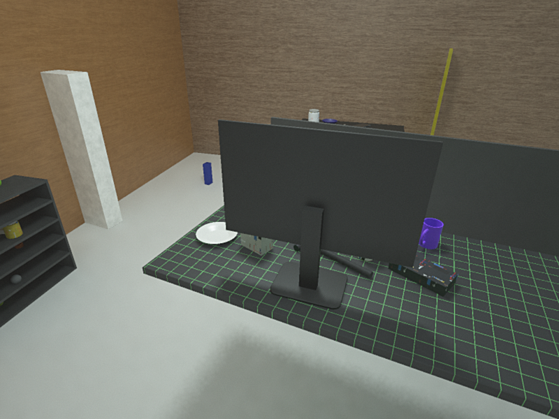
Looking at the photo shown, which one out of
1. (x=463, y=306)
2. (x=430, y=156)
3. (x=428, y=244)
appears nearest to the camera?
(x=430, y=156)

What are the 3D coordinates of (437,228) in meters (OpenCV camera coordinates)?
(0.564, 0.066, 1.214)

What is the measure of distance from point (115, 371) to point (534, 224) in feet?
7.297

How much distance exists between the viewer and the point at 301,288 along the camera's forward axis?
1.043 meters

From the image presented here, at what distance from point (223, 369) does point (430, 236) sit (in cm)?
132.1

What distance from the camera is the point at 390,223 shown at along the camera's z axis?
88.6 centimetres

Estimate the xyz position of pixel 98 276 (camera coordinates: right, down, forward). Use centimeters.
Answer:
(-136.0, 50.2, 255.5)

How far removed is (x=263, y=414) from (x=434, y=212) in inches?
51.32

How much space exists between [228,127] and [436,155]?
20.75 inches

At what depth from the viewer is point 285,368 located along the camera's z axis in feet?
6.165

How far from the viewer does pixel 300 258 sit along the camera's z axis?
1.002 metres

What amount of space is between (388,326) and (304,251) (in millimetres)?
307

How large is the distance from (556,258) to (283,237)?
1005 millimetres

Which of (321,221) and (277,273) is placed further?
(277,273)

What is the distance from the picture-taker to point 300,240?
100.6 centimetres

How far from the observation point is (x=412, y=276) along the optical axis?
1088 mm

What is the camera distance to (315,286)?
3.381 ft

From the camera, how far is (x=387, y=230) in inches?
35.39

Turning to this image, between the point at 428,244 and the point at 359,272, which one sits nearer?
the point at 359,272

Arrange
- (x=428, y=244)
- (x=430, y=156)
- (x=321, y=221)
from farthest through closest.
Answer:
(x=428, y=244), (x=321, y=221), (x=430, y=156)

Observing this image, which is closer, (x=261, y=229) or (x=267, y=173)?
(x=267, y=173)

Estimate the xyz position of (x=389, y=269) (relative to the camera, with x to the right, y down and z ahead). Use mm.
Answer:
(372, 202, 1146)

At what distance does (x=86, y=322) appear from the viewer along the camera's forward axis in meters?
2.151
